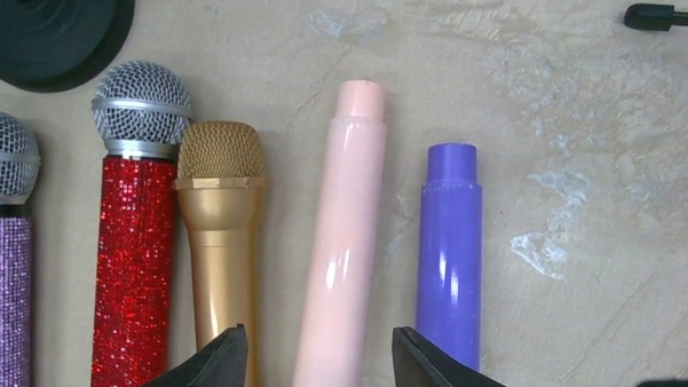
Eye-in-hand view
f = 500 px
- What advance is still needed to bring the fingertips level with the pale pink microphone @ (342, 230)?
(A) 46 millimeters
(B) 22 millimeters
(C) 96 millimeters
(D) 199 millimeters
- (C) 96 millimeters
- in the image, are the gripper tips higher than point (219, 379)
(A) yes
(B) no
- (A) yes
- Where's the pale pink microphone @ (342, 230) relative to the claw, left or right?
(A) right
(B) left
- (A) right
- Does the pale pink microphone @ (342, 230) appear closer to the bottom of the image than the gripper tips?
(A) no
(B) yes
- (A) no
